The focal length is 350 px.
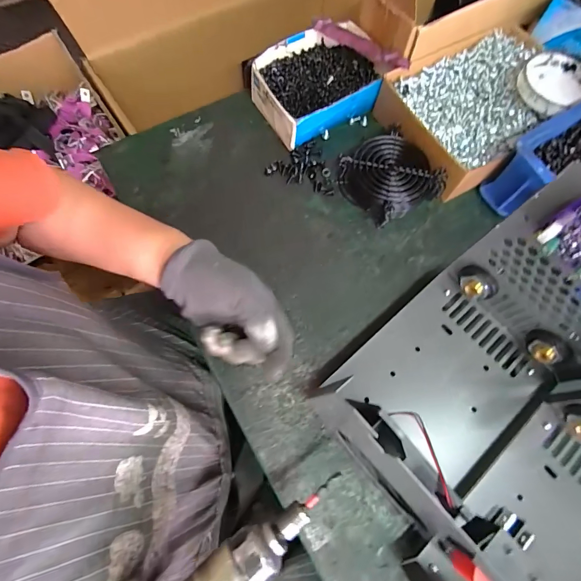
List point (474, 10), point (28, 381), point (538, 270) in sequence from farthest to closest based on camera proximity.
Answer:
point (474, 10) → point (538, 270) → point (28, 381)

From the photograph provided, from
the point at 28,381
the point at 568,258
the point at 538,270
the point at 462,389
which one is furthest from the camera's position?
the point at 462,389

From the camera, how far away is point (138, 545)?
0.888 feet

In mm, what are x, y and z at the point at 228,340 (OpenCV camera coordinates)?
(-53, 42, 298)

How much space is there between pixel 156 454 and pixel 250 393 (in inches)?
3.80

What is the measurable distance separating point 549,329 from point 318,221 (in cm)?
25.2

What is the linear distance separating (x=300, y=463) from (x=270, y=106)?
397 millimetres

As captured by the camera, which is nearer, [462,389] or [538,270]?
[538,270]

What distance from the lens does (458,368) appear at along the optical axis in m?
0.35

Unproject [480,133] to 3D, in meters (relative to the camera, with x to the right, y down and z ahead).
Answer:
(0.231, -0.191, 0.426)

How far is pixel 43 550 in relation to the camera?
206mm

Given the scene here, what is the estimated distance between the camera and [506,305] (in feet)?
1.13

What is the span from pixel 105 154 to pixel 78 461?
0.35 m

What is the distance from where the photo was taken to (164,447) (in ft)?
1.04

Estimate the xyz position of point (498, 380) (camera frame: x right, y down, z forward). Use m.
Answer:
(0.207, 0.089, 0.350)

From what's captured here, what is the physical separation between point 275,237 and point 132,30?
2.222 feet

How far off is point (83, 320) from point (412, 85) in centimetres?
44.3

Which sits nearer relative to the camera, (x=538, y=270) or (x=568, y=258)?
(x=568, y=258)

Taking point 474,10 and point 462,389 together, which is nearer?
point 462,389

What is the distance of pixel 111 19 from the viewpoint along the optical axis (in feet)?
2.39

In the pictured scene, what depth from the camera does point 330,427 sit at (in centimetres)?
33.6

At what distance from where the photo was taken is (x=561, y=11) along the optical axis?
41.4 centimetres

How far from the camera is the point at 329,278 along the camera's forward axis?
0.39 meters
